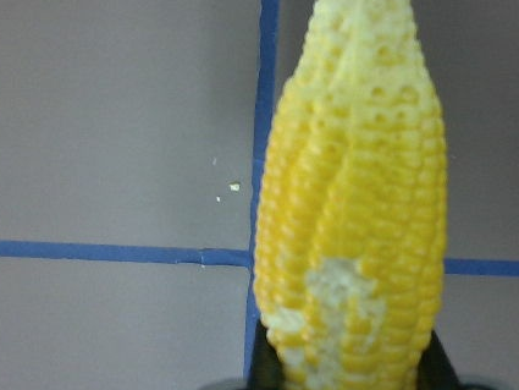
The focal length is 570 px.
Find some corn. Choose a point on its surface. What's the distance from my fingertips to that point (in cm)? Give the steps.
Where the fingertips would meet: pixel (341, 352), depth ~ 16.0 cm
Corn: pixel (352, 220), depth ~ 12.0 cm
Ahead = object depth - fingertip depth = 12.0 - 16.0 = -4.0 cm
Right of the fingertips ~ -0.1 cm
Down from the fingertips ~ -4.2 cm
Total distance = sqrt(ahead**2 + right**2 + down**2) = sqrt((-4.0)**2 + (-0.1)**2 + (-4.2)**2) = 5.8 cm
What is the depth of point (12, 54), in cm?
30.7
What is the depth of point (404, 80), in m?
0.12
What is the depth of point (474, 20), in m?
0.30
